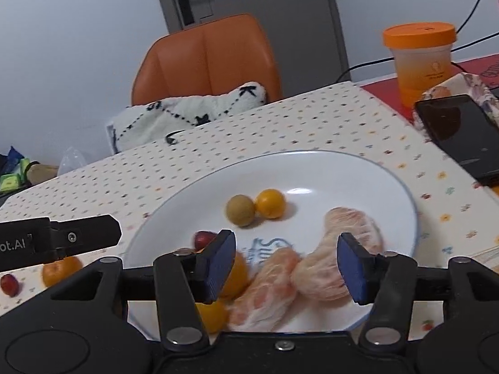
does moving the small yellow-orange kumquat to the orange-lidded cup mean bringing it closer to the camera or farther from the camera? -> farther
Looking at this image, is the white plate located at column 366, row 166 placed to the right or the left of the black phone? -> left
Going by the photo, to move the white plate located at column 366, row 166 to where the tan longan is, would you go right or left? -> left
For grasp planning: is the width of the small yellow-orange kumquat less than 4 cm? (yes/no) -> Yes.
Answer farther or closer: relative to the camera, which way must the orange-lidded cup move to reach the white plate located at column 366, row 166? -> closer
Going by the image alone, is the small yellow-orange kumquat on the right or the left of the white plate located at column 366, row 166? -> left
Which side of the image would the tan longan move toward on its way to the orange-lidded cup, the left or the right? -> right
